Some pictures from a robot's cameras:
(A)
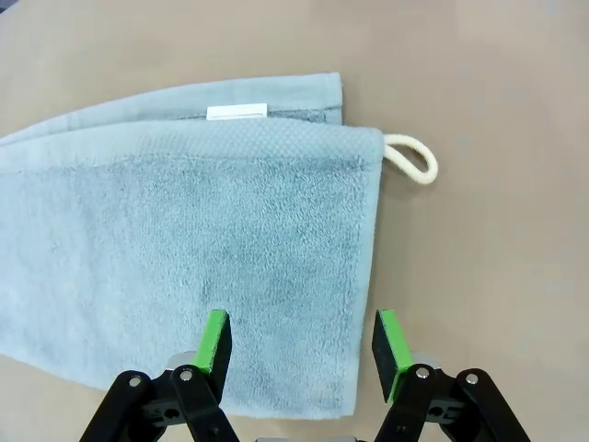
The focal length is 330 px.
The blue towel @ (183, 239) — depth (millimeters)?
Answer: Roughly 168 mm
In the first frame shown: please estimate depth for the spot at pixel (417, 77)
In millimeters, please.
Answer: Roughly 146 mm
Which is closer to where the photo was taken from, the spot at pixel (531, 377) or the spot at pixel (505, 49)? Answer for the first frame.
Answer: The spot at pixel (505, 49)
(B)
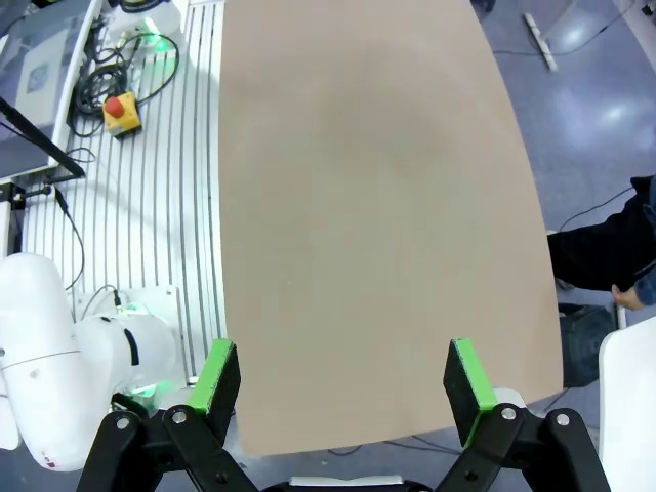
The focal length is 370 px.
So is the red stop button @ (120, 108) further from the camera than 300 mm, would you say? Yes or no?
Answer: Yes
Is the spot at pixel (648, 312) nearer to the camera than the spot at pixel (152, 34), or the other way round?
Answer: The spot at pixel (152, 34)
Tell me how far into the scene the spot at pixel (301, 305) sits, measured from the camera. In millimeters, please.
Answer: Roughly 575 mm
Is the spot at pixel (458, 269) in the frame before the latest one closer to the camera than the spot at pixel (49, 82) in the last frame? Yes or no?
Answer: Yes
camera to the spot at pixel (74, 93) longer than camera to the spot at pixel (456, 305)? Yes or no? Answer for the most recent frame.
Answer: Yes
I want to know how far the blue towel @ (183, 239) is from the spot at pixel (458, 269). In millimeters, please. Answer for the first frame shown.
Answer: Roughly 145 mm
